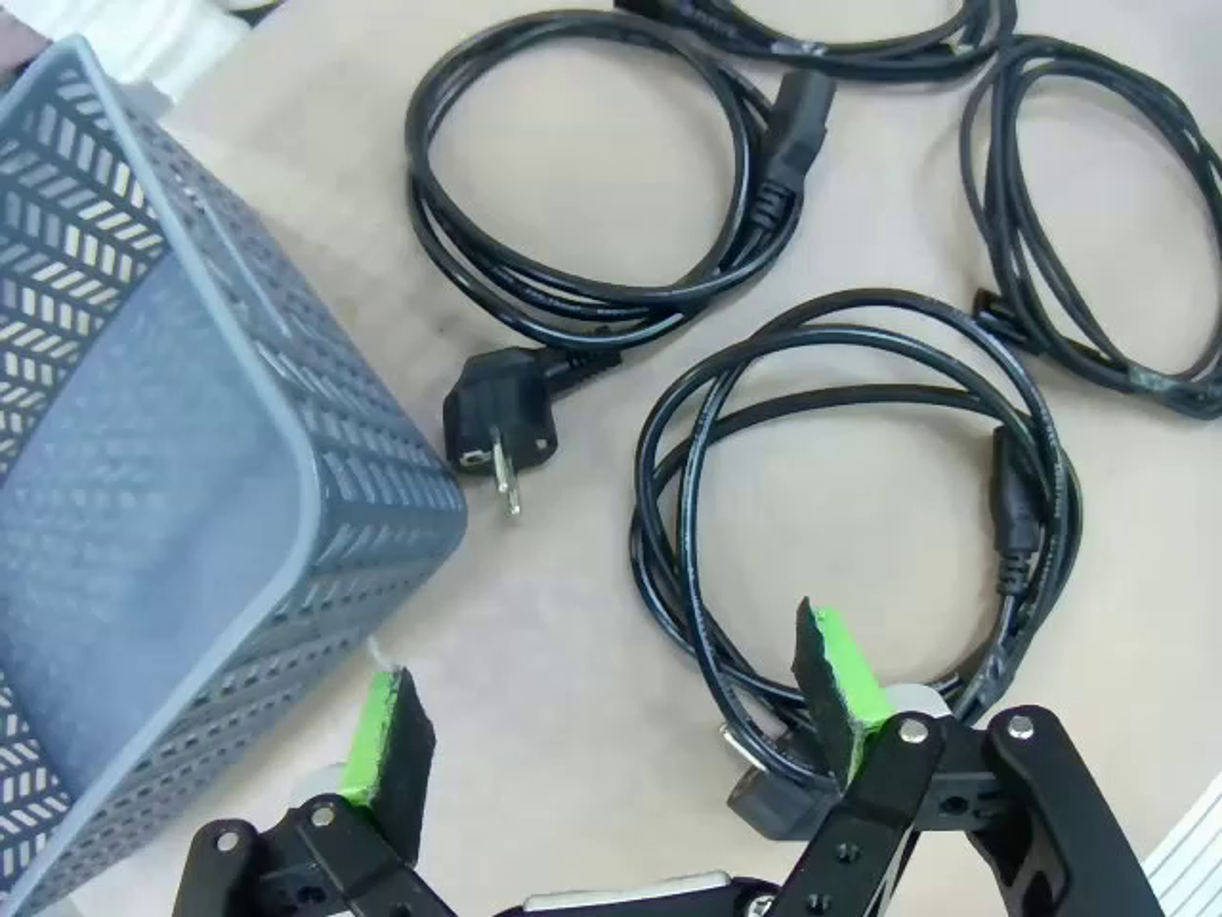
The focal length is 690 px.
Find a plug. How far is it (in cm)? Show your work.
Position in the image: (499, 419)
Edges: (465, 367), (555, 427)
Span in the image = √((555 − 465)² + (427 − 367)²) = 108 px
Physical span ≈ 3.7 cm
Depth = focal length × physical span ÷ span in the image = 690 × 3.7 ÷ 108 = 23.6 cm
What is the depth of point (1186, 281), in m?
0.225
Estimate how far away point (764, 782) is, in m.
0.202
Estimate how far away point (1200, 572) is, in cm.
21.6
